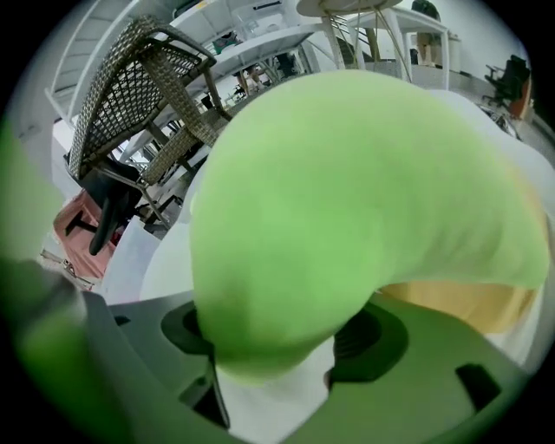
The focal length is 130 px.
> Quick one: depth of the surface at 185,309? Reply in plain English.
About 6.9cm.
> Estimate the true distance between the surface at 196,324 and the surface at 175,159. Reply in plain English.
I get 55.2cm.
> Let me know the depth of the surface at 187,202. Reply in plain English.
The camera is 27.7cm from the surface at 187,202.
> Please verify whether the lens is less than 20cm from the surface at 175,159.
No
